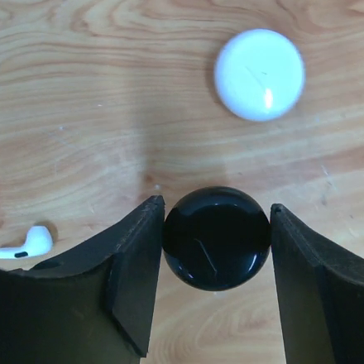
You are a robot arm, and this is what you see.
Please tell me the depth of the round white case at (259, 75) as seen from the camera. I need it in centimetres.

17.1 cm or so.

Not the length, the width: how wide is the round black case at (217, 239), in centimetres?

Looks like 4.7 cm.

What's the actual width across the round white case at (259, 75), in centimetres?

Probably around 4.9 cm.

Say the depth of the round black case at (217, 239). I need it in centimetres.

Looks like 13.5 cm.

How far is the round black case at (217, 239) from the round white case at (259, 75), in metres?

Roughly 0.089 m.

